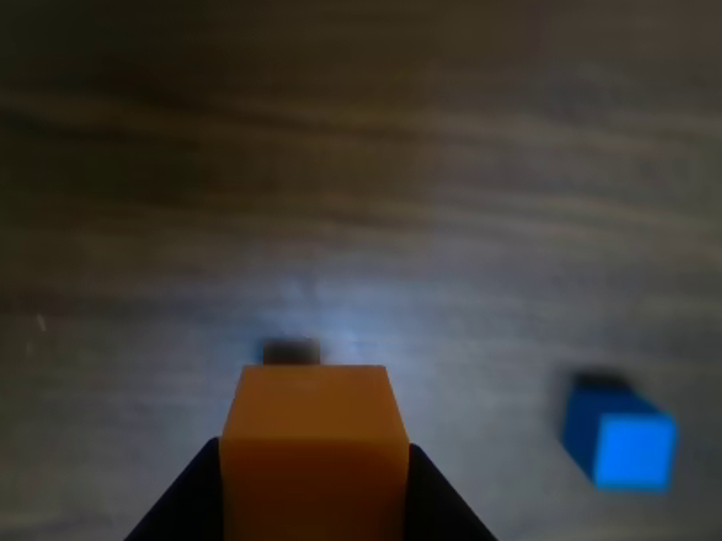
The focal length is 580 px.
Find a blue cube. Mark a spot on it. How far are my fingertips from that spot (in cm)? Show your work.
Where the fingertips would meet: at (309, 478), depth ≈ 9.6 cm
Blue cube: at (617, 438), depth ≈ 20.3 cm
Forward = object depth - fingertip depth = 20.3 - 9.6 = 10.7 cm
Right of the fingertips ≈ 11.0 cm
Down from the fingertips ≈ 2.6 cm
Total distance = √(forward² + right² + down²) = √(10.7² + 11.0² + 2.6²) = 15.6 cm
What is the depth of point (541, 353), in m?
0.223
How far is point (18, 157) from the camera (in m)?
0.208
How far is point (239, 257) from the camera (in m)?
0.215
